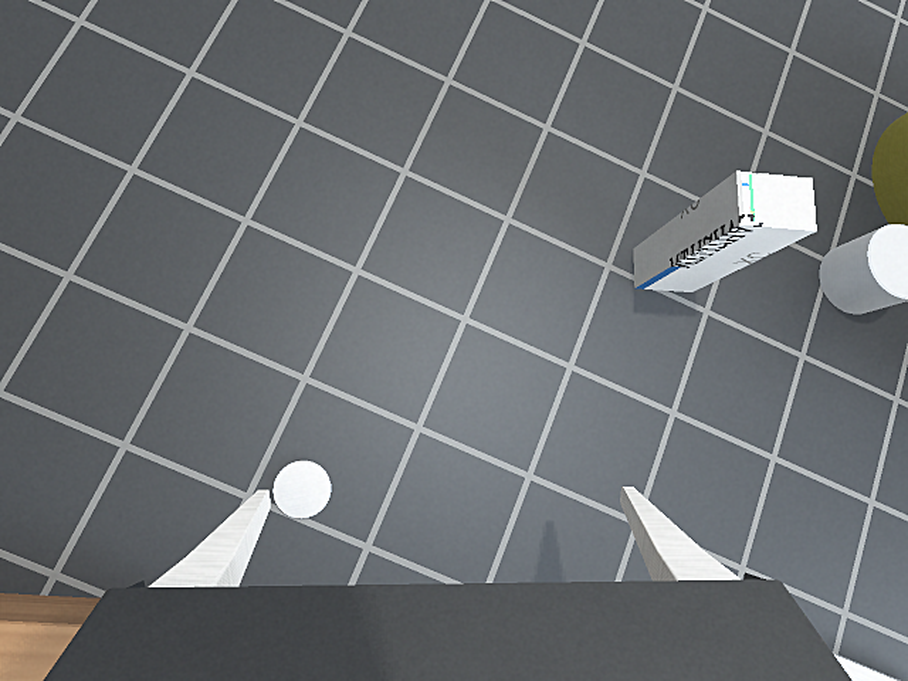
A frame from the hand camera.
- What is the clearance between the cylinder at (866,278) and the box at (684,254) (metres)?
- 0.054 m.
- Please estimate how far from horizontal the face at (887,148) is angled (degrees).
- 89 deg.
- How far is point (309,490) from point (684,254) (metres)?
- 0.141 m.
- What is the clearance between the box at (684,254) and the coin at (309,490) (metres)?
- 0.128 m.
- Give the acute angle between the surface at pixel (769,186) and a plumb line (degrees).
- 90 deg.
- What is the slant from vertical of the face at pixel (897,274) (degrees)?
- 90 deg.
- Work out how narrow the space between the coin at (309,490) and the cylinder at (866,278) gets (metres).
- 0.200 m.
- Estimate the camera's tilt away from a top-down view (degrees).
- 14 deg.
